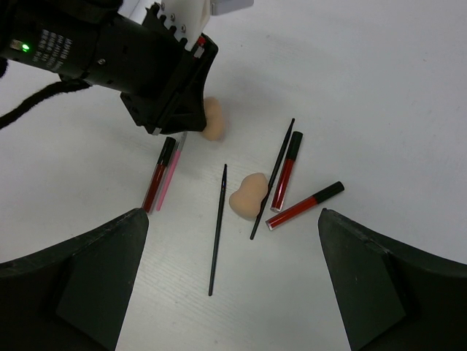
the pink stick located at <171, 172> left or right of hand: Left
